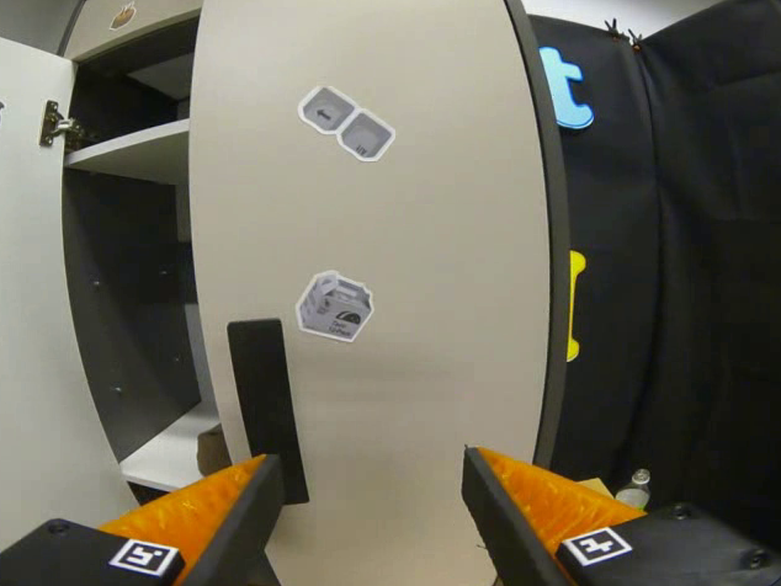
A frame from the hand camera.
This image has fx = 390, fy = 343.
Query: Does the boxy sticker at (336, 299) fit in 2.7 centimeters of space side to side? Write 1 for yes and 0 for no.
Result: 0
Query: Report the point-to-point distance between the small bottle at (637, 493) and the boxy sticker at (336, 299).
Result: around 65.0 centimeters
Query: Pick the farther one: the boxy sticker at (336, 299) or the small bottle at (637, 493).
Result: the small bottle
